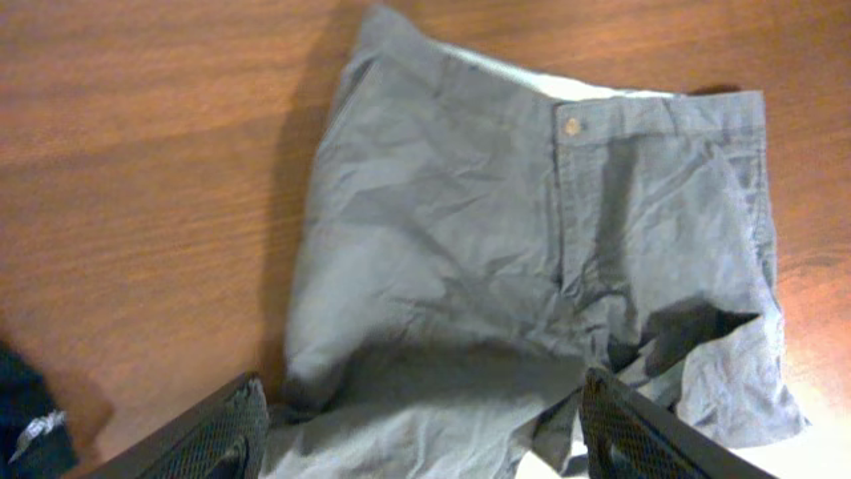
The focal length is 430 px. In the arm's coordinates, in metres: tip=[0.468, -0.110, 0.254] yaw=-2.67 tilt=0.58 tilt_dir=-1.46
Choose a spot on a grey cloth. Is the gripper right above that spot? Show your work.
Grey cloth: pixel (539, 237)
Where the gripper would land: (352, 309)
Gap right in the image ≈ 0.167 m
Gap up in the image ≈ 0.062 m
Image right, in the arm's axes = (cos(yaw), sin(yaw)) = (cos(-2.67), sin(-2.67)) = (-0.891, -0.454)
Image up, in the arm's axes = (-sin(yaw), cos(yaw)) = (0.454, -0.891)
Move = gap right × image right + gap up × image up = 0.167 × (-0.891, -0.454) + 0.062 × (0.454, -0.891) = (-0.121, -0.131) m
Goal = tip + move = (0.468, -0.110) + (-0.121, -0.131) = (0.347, -0.241) m
Length of the move = √((-0.121)² + (-0.131)²) = 0.178 m
Lined up (within 0.02 m)? 0.178 ≥ 0.02, so no
